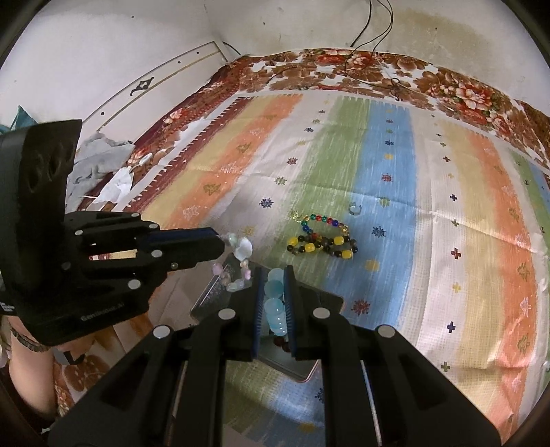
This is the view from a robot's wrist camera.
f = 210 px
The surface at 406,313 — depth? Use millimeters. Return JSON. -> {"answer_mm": 209}
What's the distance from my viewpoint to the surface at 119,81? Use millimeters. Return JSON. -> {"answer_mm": 594}
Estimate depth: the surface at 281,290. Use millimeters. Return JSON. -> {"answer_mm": 123}
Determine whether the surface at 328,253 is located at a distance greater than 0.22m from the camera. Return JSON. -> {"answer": true}
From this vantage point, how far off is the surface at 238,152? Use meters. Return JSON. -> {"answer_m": 0.473}
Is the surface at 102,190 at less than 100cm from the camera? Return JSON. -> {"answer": true}
